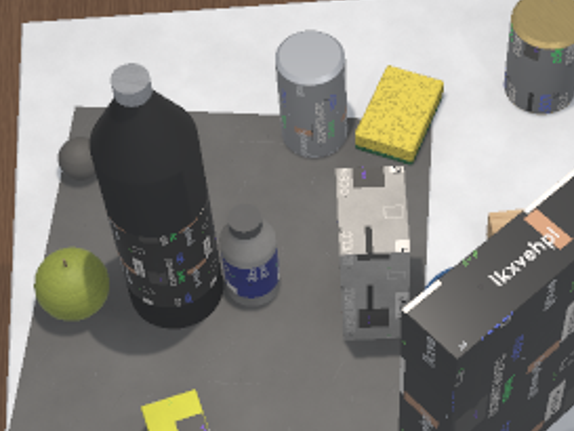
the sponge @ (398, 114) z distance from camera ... 1.49 m.
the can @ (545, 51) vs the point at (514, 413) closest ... The point at (514, 413).
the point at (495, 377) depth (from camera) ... 1.12 m.
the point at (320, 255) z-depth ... 1.43 m.
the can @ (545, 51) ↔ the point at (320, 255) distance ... 0.29 m.
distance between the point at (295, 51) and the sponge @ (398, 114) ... 0.14 m.
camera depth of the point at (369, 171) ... 1.30 m.
